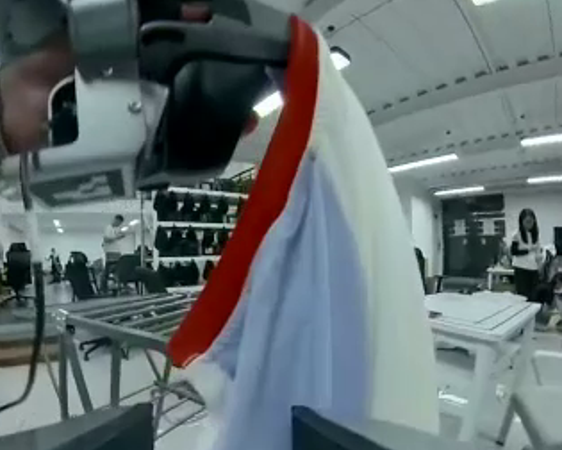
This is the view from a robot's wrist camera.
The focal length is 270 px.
How far is the surface at (430, 77) away from the surface at (439, 145)? Report lengths in feet. Round it.
7 ft
What's the straight distance from the surface at (302, 45) over to the surface at (213, 209)? Report lengths in feet. Round it.
11 ft
Can you tell how far the surface at (439, 145) is from the camera? Report lengths in feet. Round it.
16 ft
whats closer to the camera the surface at (213, 209) or the surface at (190, 56)
The surface at (190, 56)
So how far away from us is the surface at (391, 84) in this picture? Report lengths in feet. Round it.
10 ft
